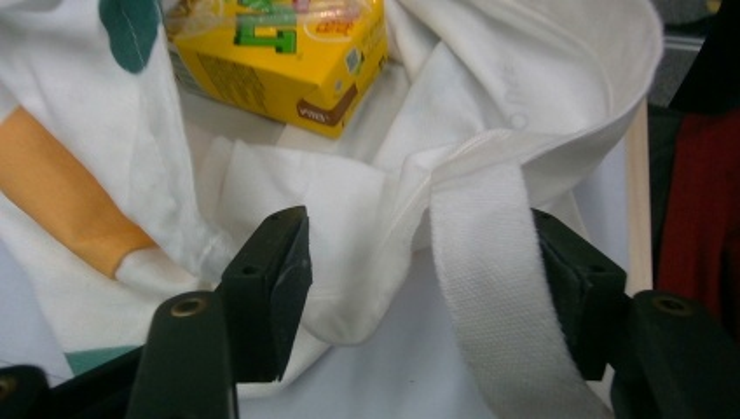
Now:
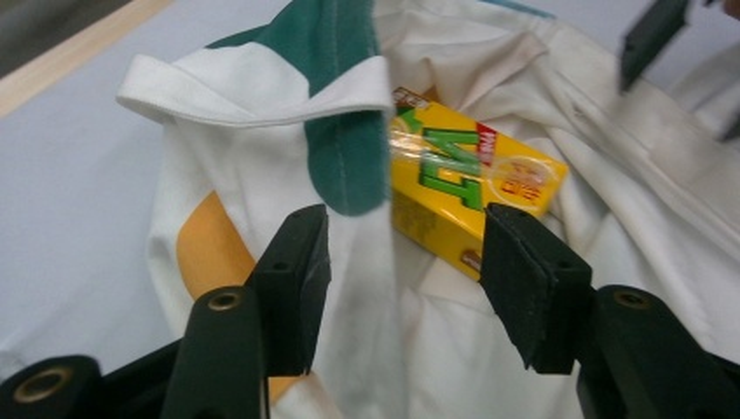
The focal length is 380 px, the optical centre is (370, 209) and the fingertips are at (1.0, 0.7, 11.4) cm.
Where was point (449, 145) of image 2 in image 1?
[262, 3]
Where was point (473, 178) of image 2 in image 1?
[289, 28]
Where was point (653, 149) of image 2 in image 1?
out of view
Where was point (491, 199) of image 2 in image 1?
[305, 42]
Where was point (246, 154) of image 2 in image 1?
[40, 43]
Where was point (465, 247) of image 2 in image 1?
[297, 98]
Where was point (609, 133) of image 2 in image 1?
out of view
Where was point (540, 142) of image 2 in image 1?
out of view
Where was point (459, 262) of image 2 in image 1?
[300, 119]
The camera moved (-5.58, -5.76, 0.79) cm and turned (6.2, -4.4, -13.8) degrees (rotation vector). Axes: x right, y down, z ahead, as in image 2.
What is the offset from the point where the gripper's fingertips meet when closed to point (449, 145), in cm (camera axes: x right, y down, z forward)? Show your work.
In image 1: (262, 3)
Lens distortion: small
Corrected for the turn = (262, 3) rotated by (-6.2, 4.4, 13.8) degrees = (341, 41)
Shift in x = 341 − 449 = -108 px
Pixels from centre = 341 − 370 = -29 px
Depth = (focal length × move right − pixels from centre × move ahead) / shift = (380 × (-5.58) − (-29) × 0.79) / (-108) = (-2120.4 − (-22.91)) / (-108) = -2097.49 / (-108) = 19.4 cm
Right of the camera = (x − centre x) × depth / focal length = (449 − 370) × 19.4 / 380 = 4.0 cm
Down from the camera = (y − centre y) × depth / focal length = (145 − 209) × 19.4 / 380 = -3.3 cm
Offset = (right, down, depth) − fingertips = (4.0, -3.3, 19.4) − (1.0, 0.7, 11.4) = (3.0, -4.0, 8.0) cm
Between the fingers? no
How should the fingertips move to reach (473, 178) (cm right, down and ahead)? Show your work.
In image 1: (289, 28)
Lens distortion: small
Corrected for the turn = (289, 28) rotated by (-6.2, 4.4, 13.8) degrees = (360, 67)
Shift in x = 360 − 473 = -113 px
Pixels from centre = 360 − 370 = -10 px
Depth = (focal length × move right − pixels from centre × move ahead) / shift = (380 × (-5.58) − (-10) × 0.79) / (-113) = (-2120.4 − (-7.9)) / (-113) = -2112.5 / (-113) = 18.7 cm
Right of the camera = (x − centre x) × depth / focal length = (473 − 370) × 18.7 / 380 = 5.1 cm
Down from the camera = (y − centre y) × depth / focal length = (178 − 209) × 18.7 / 380 = -1.5 cm
Offset = (right, down, depth) − fingertips = (5.1, -1.5, 18.7) − (1.0, 0.7, 11.4) = (4.1, -2.2, 7.3) cm
Between the fingers? no
